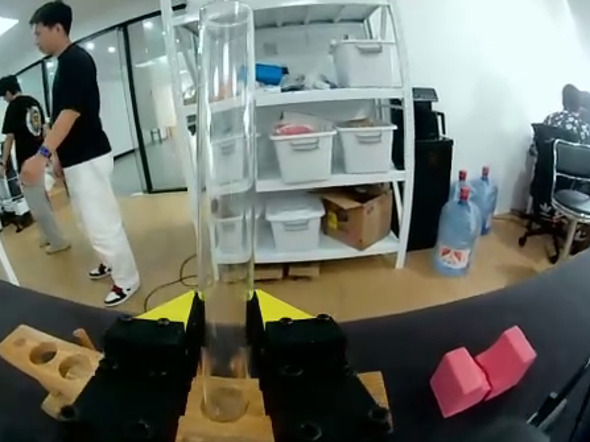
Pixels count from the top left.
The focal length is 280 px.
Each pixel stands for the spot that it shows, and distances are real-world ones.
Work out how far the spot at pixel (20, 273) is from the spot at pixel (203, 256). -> 2.65 m
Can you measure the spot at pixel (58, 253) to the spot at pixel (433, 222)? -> 2.99 m
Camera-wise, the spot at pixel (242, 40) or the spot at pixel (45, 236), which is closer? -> the spot at pixel (242, 40)
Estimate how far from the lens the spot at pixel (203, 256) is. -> 0.09 m
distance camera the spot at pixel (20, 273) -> 1.46 m
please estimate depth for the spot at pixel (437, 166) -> 1.52 m
